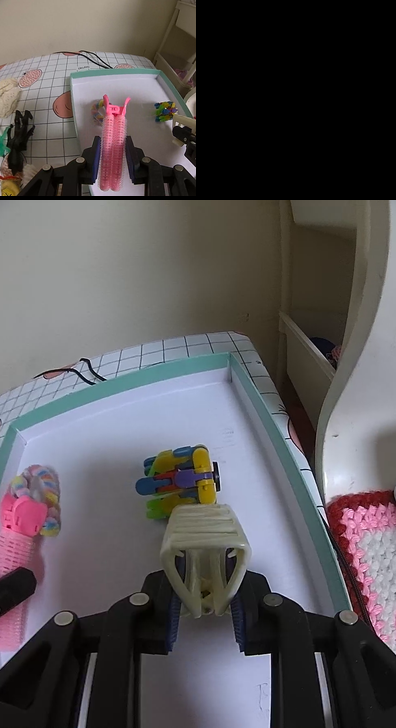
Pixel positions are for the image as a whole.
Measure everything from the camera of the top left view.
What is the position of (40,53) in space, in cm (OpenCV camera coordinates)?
(-22.9, -18.1, 37.1)

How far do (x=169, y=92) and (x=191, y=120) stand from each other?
12.7cm

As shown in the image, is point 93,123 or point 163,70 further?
point 163,70

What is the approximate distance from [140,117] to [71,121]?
0.409 feet

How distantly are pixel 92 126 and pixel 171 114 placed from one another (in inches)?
5.60

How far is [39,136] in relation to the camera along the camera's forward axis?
0.159 meters

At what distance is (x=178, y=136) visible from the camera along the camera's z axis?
13.3 centimetres

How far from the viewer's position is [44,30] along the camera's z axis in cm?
30.7

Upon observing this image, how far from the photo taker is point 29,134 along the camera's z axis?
141mm

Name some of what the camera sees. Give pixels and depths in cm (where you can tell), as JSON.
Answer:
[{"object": "grid-patterned tablecloth", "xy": [49, 74], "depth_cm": 25.8}, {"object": "pink roller hair clip", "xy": [113, 145], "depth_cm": 10.2}, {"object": "pastel hair scrunchie", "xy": [97, 111], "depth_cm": 16.3}, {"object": "yellow pouch", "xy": [9, 190]}]

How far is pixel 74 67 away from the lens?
0.280 m

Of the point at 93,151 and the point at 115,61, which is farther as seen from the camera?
the point at 115,61

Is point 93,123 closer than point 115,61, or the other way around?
point 93,123

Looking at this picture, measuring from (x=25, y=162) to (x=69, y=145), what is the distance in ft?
0.274

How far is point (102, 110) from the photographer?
0.160 metres

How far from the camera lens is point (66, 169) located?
63 millimetres

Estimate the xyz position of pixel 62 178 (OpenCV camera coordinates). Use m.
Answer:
(-0.028, 0.057, 0.062)

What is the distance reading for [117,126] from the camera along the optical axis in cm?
11.0
